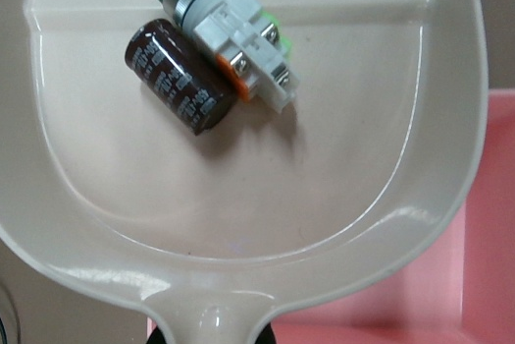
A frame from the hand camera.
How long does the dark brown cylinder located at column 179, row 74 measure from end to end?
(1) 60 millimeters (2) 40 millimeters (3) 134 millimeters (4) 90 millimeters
1
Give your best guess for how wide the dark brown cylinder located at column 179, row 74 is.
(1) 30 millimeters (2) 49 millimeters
1
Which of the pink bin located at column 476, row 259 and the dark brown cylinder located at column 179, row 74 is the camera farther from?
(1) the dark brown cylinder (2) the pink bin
2
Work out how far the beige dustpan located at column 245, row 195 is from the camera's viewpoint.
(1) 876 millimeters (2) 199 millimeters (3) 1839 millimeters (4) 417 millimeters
2
